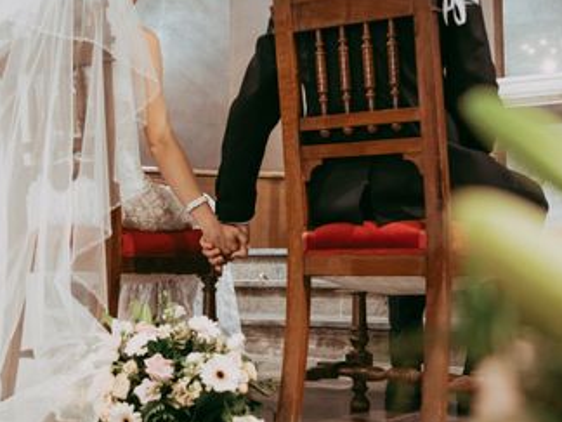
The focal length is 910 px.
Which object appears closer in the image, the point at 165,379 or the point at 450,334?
the point at 450,334

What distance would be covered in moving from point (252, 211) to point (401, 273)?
0.72 meters

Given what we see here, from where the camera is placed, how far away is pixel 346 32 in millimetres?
2664

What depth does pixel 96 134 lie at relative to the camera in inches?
113

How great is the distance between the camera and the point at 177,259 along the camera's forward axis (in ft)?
12.0

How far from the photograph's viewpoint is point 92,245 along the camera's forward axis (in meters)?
2.79

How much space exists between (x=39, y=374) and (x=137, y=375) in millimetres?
306

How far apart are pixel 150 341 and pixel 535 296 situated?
2387 mm

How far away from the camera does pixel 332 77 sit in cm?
270

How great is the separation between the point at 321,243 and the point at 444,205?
0.38m

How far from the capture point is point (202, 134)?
958 centimetres

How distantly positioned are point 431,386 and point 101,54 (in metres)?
1.46

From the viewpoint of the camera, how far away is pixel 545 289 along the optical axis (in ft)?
1.13

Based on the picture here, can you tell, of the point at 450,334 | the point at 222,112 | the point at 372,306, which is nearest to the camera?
the point at 450,334

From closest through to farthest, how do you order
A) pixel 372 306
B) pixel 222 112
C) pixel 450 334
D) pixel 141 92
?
pixel 450 334, pixel 141 92, pixel 372 306, pixel 222 112

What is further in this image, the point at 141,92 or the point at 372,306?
the point at 372,306

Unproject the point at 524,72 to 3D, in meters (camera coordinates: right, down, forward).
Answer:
(2.20, -1.26, 8.19)

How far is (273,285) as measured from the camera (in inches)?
223

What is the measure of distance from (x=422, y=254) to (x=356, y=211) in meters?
0.25

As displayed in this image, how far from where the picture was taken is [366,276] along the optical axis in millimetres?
2564

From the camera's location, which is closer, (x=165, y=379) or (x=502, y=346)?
(x=502, y=346)

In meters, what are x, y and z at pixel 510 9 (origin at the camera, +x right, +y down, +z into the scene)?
(2.12, -1.85, 8.32)

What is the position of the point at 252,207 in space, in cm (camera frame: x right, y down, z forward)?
(-10, -1, 307)
